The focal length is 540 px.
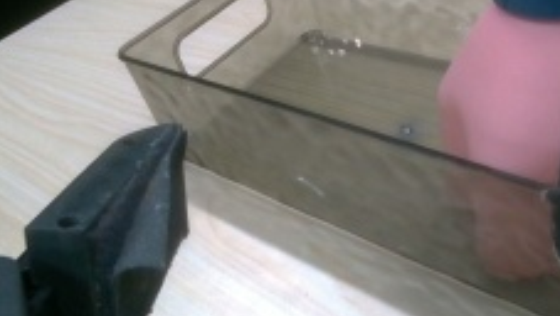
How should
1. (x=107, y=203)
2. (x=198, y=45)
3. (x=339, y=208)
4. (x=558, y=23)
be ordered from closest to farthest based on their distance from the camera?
(x=107, y=203) < (x=558, y=23) < (x=339, y=208) < (x=198, y=45)

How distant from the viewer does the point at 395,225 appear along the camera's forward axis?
22.7 cm

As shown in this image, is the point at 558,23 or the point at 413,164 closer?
the point at 558,23

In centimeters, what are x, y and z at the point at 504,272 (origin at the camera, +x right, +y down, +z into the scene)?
(8.6, 4.4, 20.3)

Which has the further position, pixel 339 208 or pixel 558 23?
pixel 339 208

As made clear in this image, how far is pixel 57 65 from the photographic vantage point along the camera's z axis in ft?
1.571

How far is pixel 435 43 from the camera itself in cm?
34.4

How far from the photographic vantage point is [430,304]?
0.225 metres

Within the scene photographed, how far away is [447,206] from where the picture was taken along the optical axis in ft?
0.634

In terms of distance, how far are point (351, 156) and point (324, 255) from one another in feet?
0.210

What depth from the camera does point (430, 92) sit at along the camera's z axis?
32.5 cm

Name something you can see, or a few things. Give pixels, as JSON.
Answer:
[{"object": "clear smoky plastic bin", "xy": [218, 112]}]

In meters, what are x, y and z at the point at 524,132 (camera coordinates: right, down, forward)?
(0.077, -0.008, 0.163)

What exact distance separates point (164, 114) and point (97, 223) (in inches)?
9.57

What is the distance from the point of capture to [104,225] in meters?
0.072

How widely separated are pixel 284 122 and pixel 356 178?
38 mm

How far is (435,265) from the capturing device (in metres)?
0.229

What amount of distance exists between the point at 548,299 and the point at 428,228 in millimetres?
51
